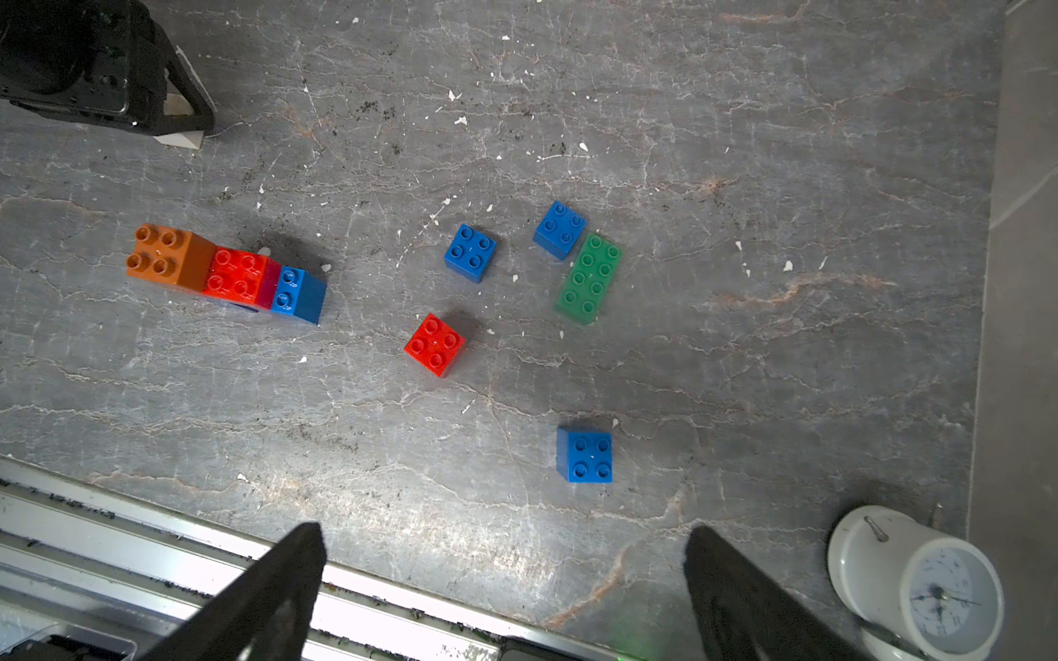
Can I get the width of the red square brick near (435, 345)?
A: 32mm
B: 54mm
A
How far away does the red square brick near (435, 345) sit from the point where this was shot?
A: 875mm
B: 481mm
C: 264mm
C
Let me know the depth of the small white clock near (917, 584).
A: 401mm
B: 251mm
B
